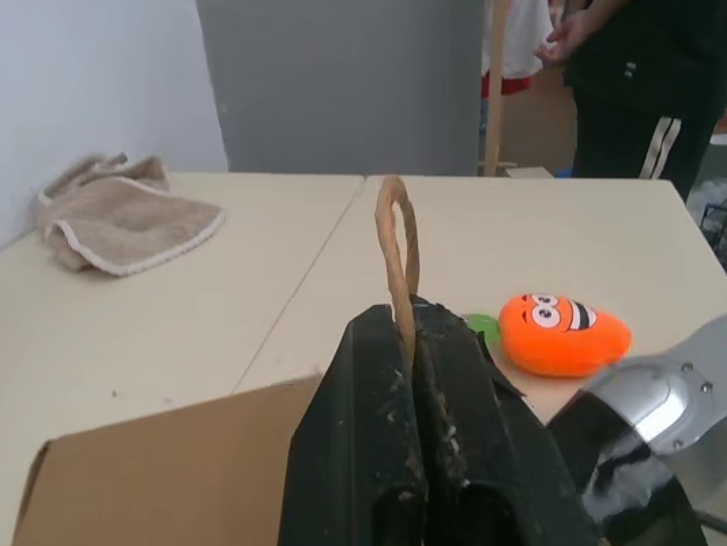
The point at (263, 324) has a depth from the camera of 0.51 m.
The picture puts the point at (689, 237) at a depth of 0.58 m.
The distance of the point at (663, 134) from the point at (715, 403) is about 1.03 m.
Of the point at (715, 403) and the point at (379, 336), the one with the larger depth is the point at (715, 403).
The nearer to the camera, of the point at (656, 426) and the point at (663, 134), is the point at (656, 426).
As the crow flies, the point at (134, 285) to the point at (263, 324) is 0.19 m.
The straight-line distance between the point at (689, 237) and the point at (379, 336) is 0.61 m.
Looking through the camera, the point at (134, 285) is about 0.60 m away.
